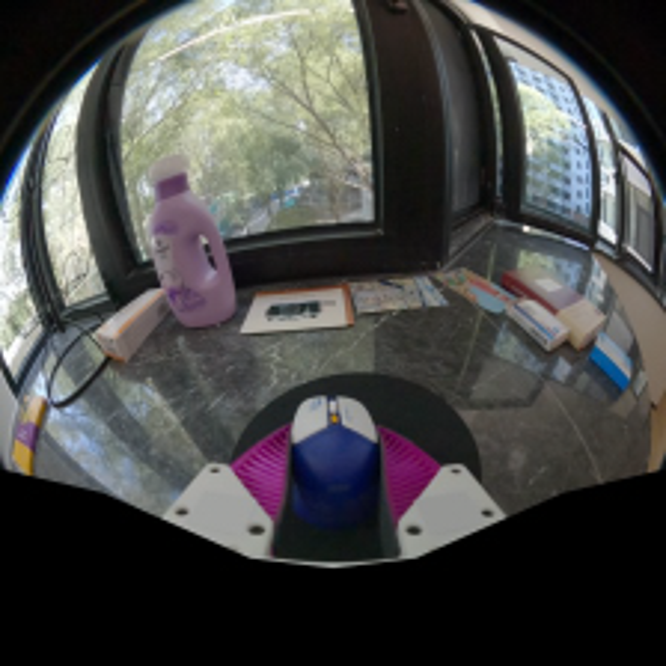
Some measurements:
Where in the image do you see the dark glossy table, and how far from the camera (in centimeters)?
column 447, row 364, 28.1 cm
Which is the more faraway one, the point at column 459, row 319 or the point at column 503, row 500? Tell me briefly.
That's the point at column 459, row 319.
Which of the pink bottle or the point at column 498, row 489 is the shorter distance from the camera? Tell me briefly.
I'd say the point at column 498, row 489.
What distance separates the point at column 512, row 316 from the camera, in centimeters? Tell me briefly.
34.0 cm from the camera.
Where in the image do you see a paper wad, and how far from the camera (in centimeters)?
I can't find the paper wad in this picture.
